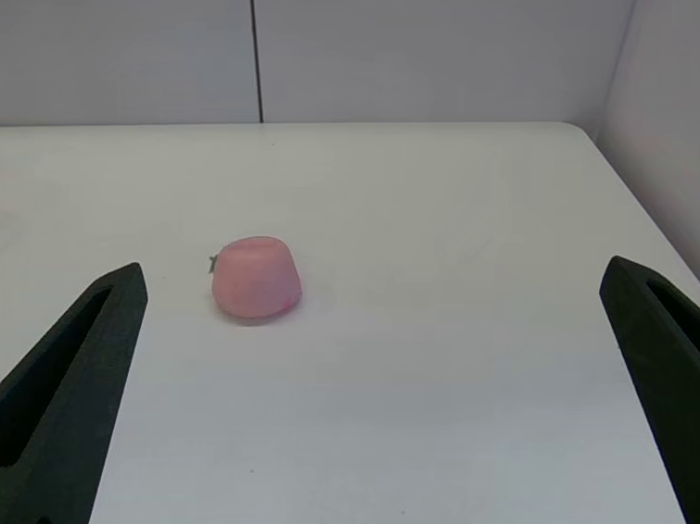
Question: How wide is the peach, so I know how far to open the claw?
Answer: Around 6.5 cm across.

